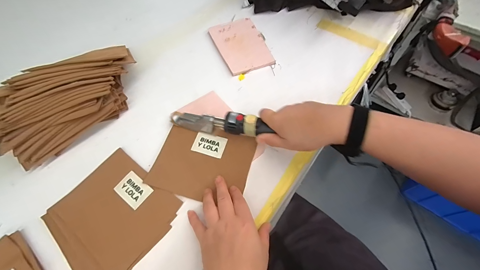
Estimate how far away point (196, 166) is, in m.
0.393
